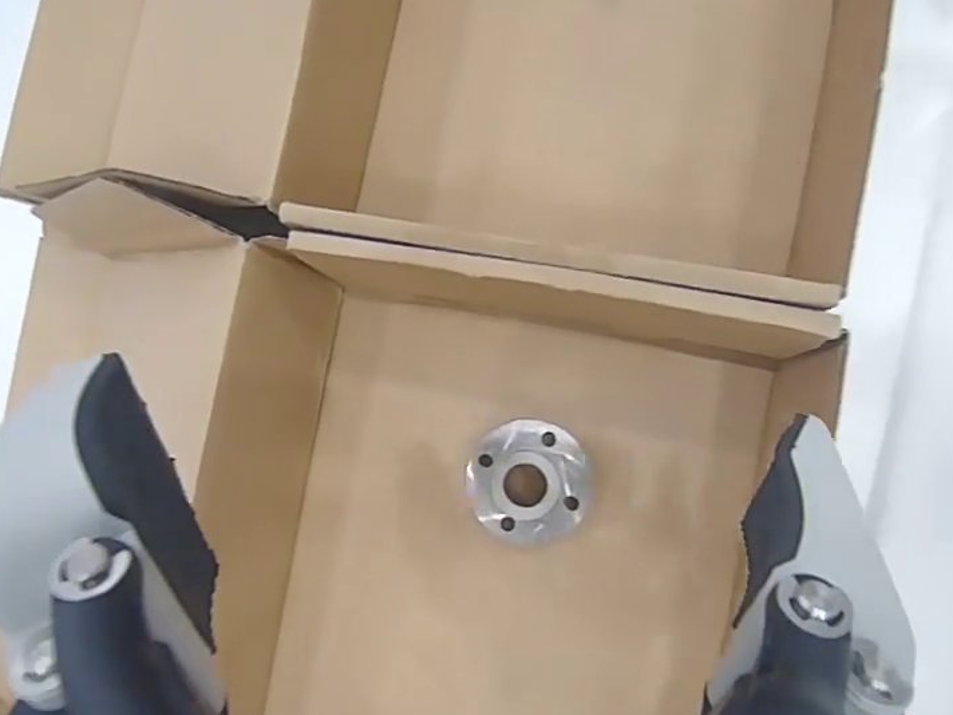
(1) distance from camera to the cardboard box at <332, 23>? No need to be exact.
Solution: Maybe 27 cm.
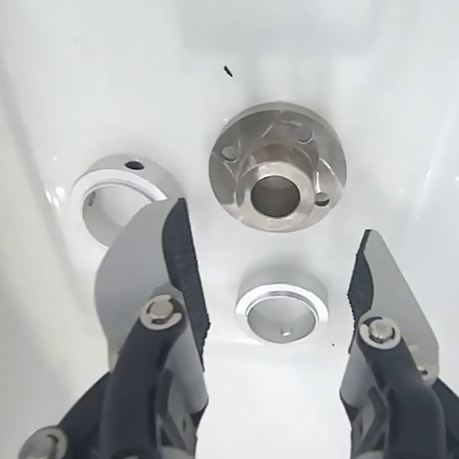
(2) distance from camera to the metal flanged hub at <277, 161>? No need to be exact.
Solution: Maybe 13 cm.
